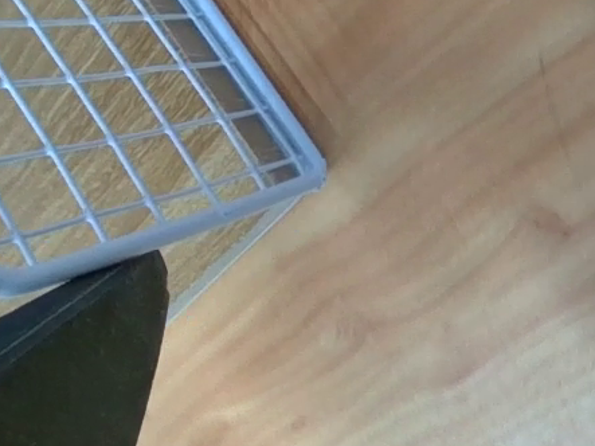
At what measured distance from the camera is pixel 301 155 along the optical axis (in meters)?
0.18

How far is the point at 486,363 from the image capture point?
0.17m

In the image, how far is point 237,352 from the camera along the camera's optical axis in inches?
8.40

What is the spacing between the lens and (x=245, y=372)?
0.701 feet

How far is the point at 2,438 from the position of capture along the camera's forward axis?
0.10 meters

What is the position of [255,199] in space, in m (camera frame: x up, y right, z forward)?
(0.005, -0.007, 0.166)

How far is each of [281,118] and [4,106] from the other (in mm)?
96

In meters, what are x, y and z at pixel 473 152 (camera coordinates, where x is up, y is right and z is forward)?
(0.014, 0.034, 0.163)

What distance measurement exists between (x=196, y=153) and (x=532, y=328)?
0.09m

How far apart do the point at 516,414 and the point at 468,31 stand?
7.6cm

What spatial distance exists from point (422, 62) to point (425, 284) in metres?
0.04

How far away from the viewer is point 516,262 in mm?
163

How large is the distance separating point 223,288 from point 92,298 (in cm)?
8.7

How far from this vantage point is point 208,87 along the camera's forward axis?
19.8cm

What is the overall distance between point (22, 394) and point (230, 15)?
111 millimetres

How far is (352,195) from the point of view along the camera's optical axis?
18.3 cm

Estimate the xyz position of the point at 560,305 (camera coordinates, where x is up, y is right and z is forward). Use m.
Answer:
(-0.016, 0.050, 0.159)

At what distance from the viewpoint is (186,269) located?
0.22 m
